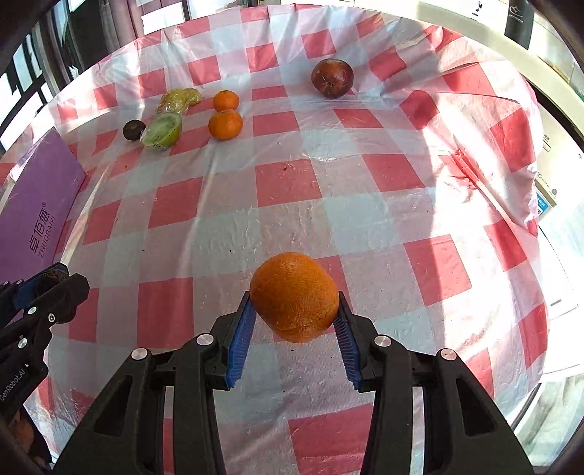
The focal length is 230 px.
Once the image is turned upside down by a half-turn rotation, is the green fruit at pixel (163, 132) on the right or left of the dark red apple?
right
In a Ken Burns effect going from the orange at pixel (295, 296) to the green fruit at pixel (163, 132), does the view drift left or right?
left
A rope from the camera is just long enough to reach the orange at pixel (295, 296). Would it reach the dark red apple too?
no
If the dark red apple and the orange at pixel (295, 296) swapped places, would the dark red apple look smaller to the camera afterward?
no
